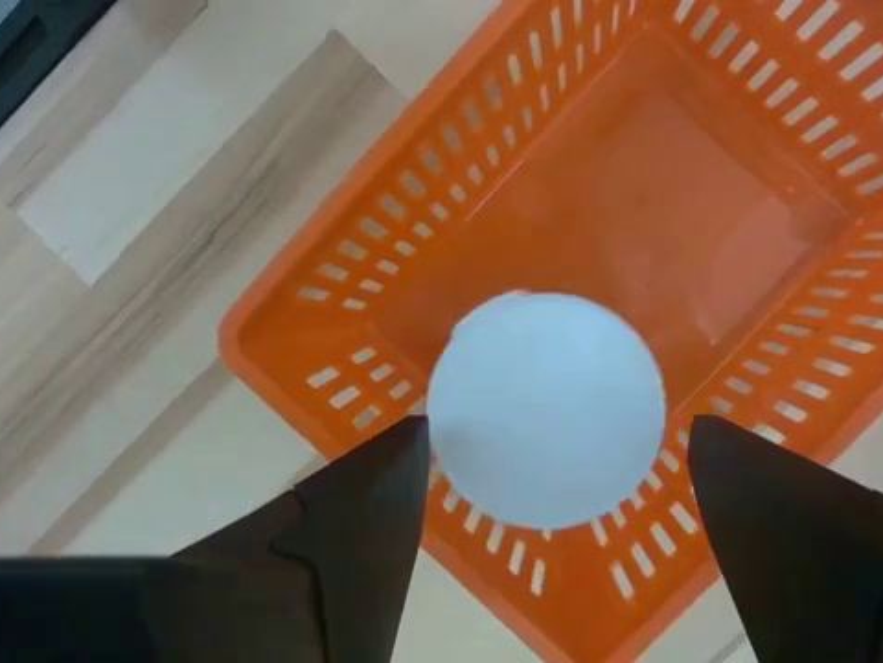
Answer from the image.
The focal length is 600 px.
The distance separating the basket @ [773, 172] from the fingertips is 11 centimeters.
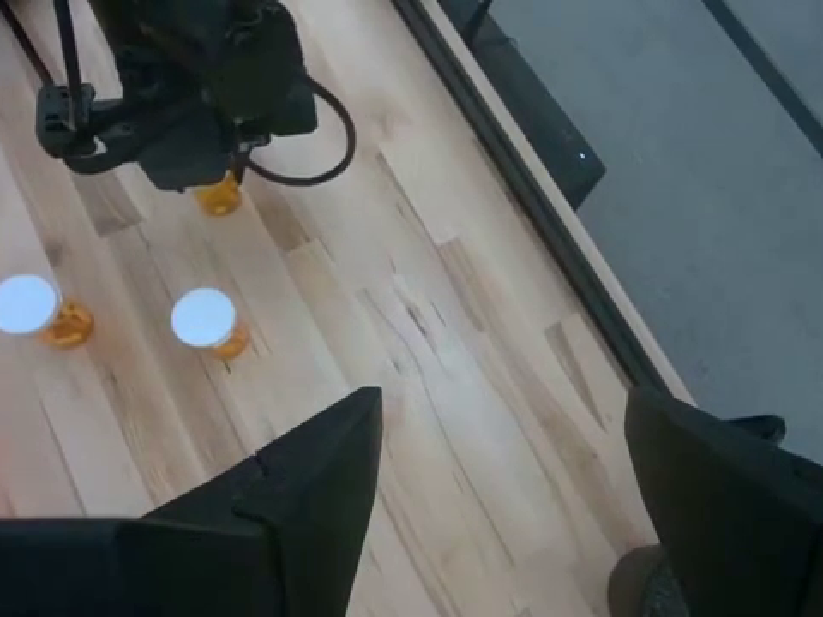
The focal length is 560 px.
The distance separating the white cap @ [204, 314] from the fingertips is 36 centimeters.
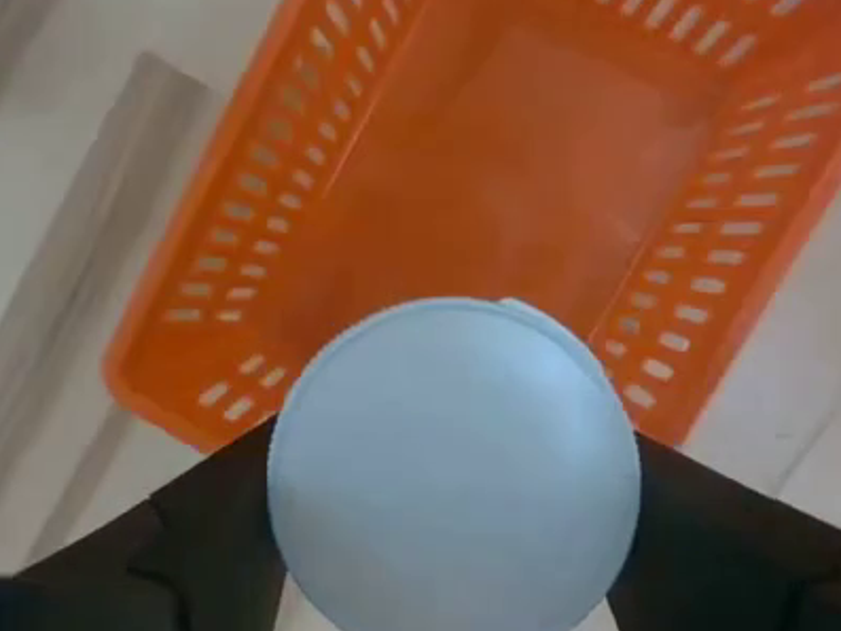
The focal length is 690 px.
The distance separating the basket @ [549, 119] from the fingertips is 11 centimeters.
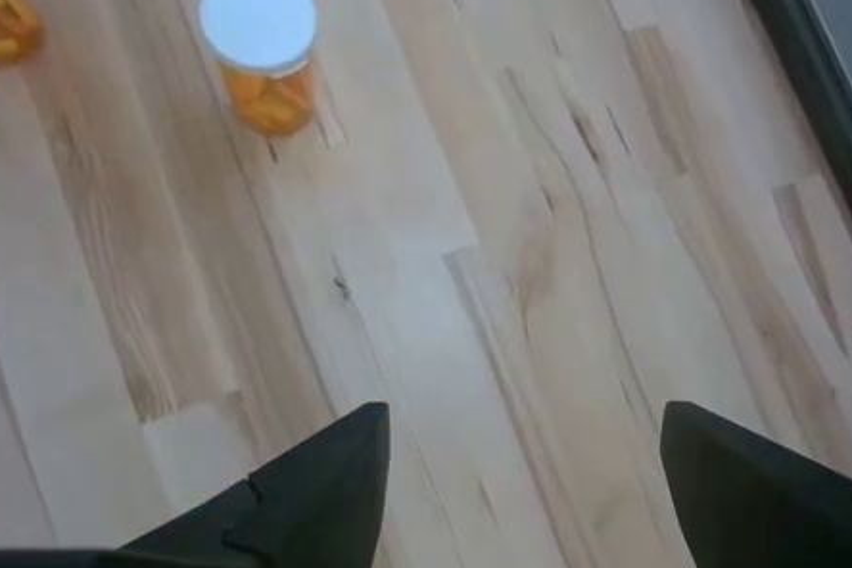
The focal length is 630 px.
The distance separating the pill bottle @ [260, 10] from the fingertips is 22 centimeters.
